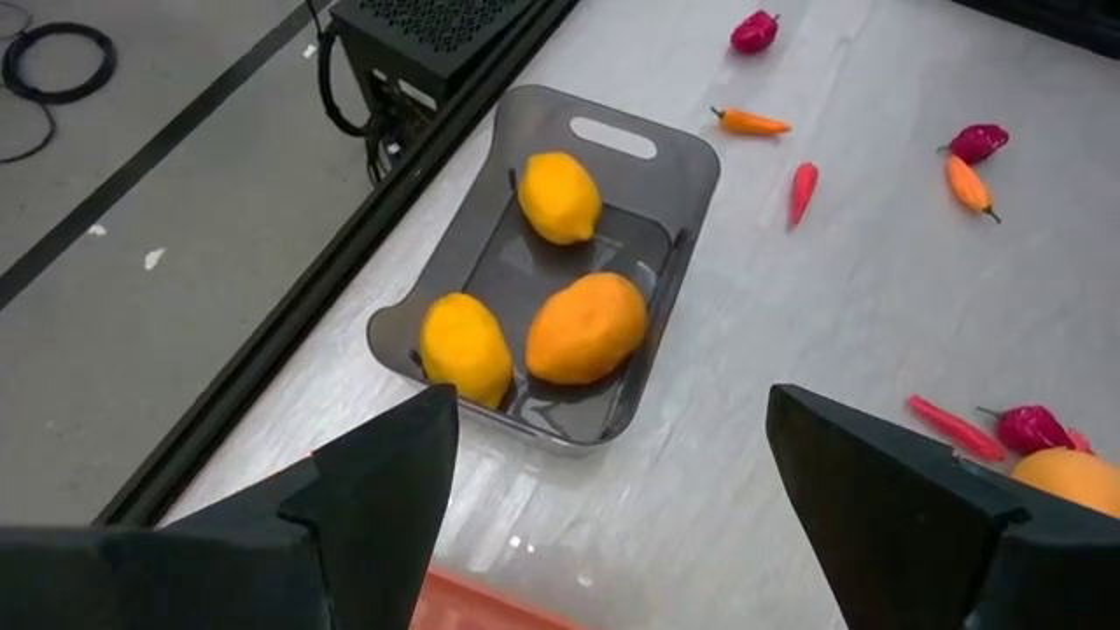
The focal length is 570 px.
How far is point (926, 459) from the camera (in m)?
0.07
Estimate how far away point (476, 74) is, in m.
0.43
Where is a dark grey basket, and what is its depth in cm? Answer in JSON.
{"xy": [560, 263], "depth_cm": 38.7}
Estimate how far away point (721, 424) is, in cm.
34.6
